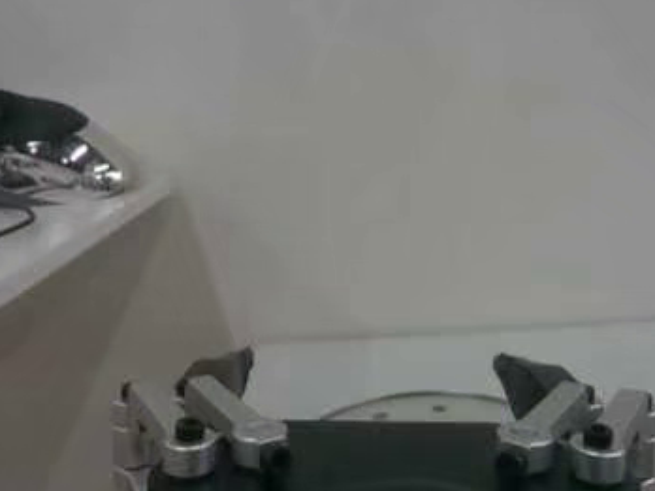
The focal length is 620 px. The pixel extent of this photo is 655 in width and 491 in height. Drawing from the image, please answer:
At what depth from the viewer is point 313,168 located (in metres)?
0.670

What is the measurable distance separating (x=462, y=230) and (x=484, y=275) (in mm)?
58

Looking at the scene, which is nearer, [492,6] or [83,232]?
[83,232]

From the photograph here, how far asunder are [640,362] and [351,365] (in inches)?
11.39

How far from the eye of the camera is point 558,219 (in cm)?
65.8

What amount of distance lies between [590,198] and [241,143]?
378 mm

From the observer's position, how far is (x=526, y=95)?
0.623 m

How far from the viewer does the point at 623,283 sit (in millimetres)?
671

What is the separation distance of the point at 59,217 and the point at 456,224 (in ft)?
1.293

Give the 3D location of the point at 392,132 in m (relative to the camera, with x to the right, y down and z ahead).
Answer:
(0.069, -0.120, 0.649)

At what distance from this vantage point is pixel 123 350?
76.3 centimetres

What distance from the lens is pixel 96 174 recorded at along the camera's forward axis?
619 millimetres

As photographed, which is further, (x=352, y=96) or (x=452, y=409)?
(x=352, y=96)

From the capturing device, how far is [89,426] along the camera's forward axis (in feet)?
2.625

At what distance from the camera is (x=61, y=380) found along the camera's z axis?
78.5 cm

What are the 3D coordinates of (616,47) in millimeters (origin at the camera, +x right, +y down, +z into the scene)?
(291, -199, 600)
